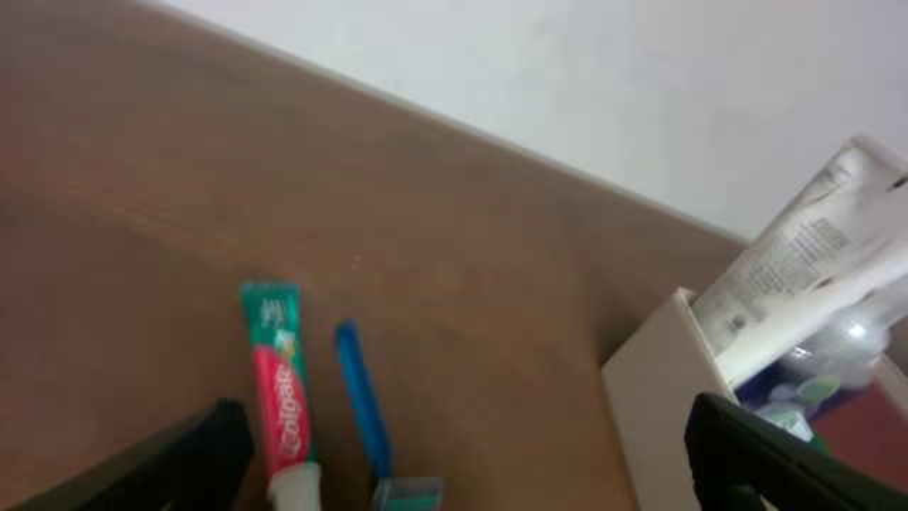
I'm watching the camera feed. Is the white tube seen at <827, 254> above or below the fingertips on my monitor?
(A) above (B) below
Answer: (A)
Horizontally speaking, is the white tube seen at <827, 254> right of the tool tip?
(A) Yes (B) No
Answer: (A)
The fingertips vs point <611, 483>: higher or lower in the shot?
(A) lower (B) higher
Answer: (B)
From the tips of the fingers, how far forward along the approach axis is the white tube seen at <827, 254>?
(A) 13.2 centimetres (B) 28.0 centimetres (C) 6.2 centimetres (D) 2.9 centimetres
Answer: (A)
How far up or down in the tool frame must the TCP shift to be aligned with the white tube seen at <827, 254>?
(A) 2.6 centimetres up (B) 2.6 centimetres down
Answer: (B)
